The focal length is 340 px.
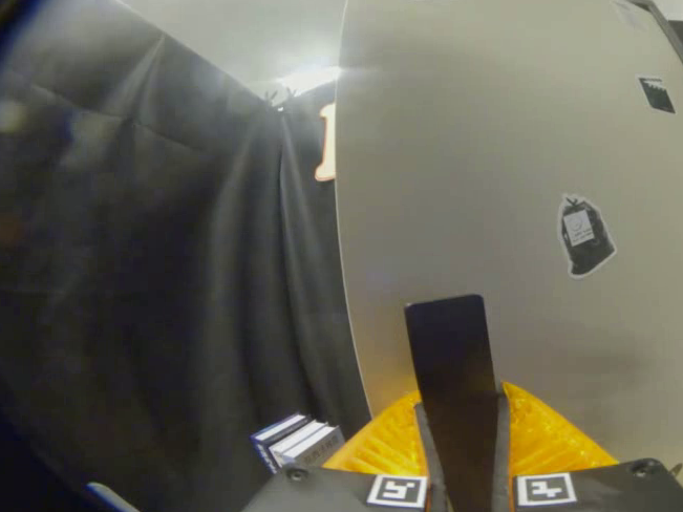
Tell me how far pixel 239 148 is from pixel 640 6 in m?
0.93

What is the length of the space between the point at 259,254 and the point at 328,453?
585mm

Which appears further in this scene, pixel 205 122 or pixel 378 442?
pixel 205 122

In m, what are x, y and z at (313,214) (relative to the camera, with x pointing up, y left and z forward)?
(0.124, 0.081, 0.929)

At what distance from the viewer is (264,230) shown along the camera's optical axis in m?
0.96

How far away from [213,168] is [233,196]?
10.4cm

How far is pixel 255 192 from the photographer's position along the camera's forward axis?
37.31 inches

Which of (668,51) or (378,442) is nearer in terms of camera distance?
(378,442)

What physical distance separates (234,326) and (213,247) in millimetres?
213

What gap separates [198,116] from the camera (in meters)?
0.73

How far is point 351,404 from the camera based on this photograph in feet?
2.87

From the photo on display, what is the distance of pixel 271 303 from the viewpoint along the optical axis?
926 millimetres

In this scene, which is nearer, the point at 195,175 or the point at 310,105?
the point at 195,175

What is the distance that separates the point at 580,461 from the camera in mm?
63

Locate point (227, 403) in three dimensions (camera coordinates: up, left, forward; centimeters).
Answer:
(-37.9, 30.4, 71.3)

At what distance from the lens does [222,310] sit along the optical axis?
0.78 meters

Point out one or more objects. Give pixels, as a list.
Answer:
- door handle (451,378)

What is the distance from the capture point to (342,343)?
0.87 meters
